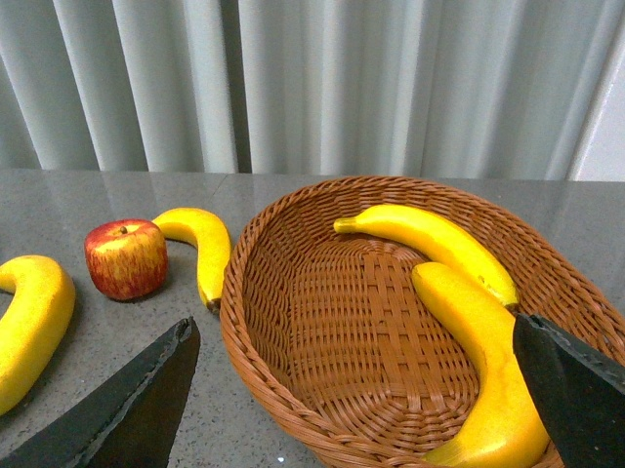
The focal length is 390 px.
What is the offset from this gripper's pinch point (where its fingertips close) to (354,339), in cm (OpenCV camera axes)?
(2.4, 5.5, 19.8)

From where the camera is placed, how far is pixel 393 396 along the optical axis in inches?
9.99

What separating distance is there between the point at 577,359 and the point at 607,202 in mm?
606

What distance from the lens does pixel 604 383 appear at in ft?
0.237

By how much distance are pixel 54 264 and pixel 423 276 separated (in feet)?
1.066

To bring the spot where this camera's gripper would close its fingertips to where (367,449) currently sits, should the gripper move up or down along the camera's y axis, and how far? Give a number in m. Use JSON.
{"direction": "down", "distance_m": 0.067}

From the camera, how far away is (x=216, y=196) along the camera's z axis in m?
0.560

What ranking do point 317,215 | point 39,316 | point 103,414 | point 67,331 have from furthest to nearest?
1. point 317,215
2. point 67,331
3. point 39,316
4. point 103,414

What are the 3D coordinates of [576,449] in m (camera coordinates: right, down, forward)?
(0.055, 0.044, 0.080)

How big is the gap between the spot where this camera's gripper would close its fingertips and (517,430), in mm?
145

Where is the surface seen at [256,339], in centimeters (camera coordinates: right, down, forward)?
(-3.8, 6.6, 25.5)

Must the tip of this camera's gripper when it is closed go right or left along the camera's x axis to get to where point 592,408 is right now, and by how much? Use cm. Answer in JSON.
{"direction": "right", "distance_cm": 4.7}

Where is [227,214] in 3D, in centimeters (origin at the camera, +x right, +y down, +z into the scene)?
(-11.4, -3.1, 51.0)

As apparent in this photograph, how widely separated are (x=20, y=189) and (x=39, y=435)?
66.0 centimetres

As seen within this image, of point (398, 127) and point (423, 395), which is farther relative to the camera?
point (398, 127)

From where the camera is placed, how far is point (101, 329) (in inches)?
12.72

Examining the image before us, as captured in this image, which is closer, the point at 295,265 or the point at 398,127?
the point at 295,265

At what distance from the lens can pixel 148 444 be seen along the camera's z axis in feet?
0.249

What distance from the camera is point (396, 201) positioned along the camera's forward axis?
430 millimetres

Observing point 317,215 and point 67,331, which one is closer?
point 67,331

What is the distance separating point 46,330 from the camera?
284 millimetres

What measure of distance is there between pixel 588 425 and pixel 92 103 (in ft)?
2.294

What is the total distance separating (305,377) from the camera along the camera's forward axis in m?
0.266

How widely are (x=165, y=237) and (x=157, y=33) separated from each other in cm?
33.1

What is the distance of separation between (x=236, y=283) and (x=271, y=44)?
1.391 feet

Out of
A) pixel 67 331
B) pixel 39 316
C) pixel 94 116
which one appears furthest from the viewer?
pixel 94 116

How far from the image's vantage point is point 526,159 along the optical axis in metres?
0.641
